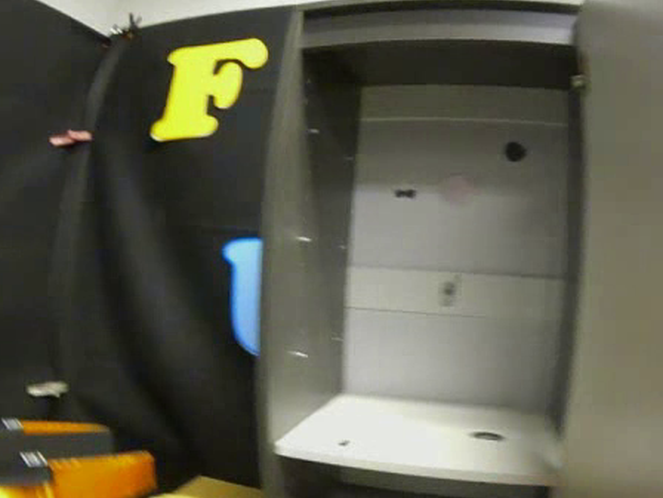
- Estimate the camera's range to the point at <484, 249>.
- 73.1 centimeters
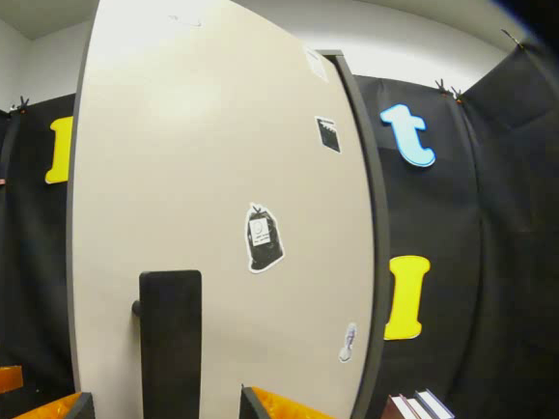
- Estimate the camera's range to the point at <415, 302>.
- 87.4 centimeters
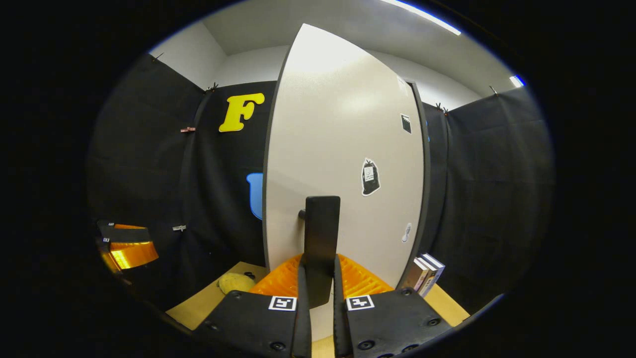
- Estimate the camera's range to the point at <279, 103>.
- 13.6 centimeters
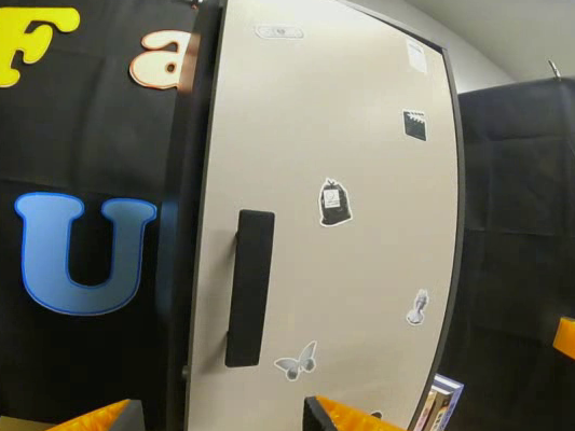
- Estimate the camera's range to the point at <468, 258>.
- 119.3 centimeters
